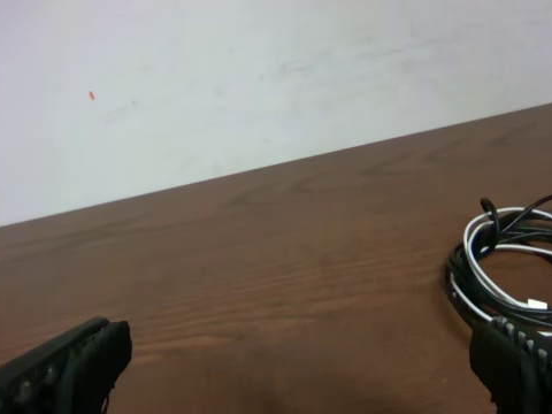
depth at the spot at 193,276 - 16.1 inches
camera depth of the spot at 276,107 - 22.8 inches
the spot at 545,122 distance from the spot at 276,107 - 16.9 inches
farther target (the spot at 545,122, the spot at 503,251) - the spot at 545,122
farther from lens, the spot at 170,66 or the spot at 349,338 - the spot at 170,66
